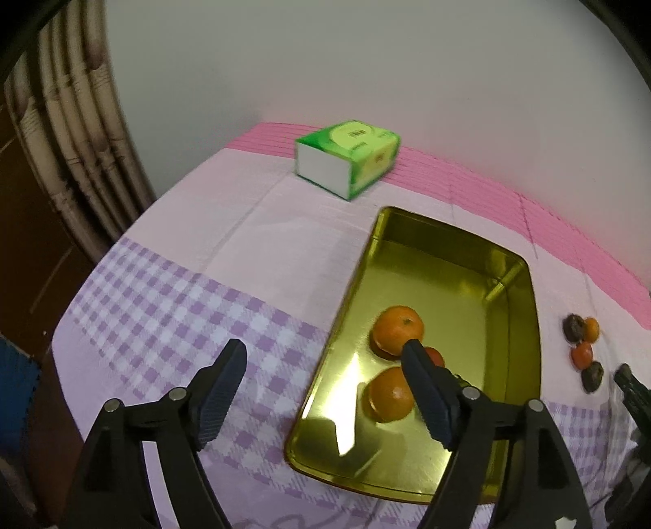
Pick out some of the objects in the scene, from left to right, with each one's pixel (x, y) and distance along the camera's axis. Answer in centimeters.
green tissue box: [344, 159], 27.3 cm
orange fruit: [390, 397], 15.1 cm
orange fruit: [396, 325], 18.0 cm
orange fruit: [435, 356], 16.9 cm
gold metal tray: [473, 296], 23.3 cm

